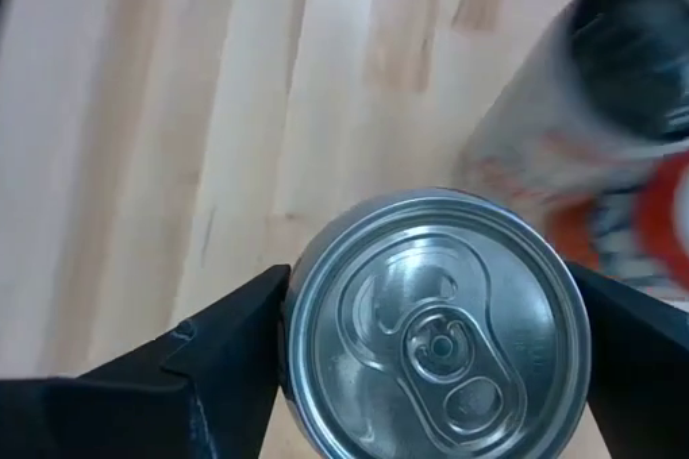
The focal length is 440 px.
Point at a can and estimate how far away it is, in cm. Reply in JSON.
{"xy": [437, 359], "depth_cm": 8.2}
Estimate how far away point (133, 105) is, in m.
0.271
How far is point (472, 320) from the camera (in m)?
0.084
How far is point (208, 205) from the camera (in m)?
0.265
